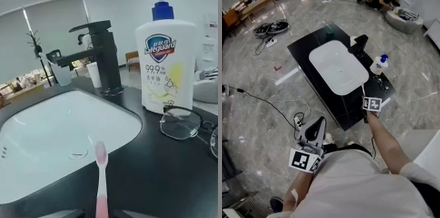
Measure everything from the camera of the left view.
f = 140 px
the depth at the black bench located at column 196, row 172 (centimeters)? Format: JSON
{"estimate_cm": 13}
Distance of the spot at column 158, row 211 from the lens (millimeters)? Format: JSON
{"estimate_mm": 103}
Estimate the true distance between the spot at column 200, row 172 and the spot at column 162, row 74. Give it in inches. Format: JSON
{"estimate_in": 6}
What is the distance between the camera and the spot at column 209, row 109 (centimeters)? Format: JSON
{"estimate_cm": 170}
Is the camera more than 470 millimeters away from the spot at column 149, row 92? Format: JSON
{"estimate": false}
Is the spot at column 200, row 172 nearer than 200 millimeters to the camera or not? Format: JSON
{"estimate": true}
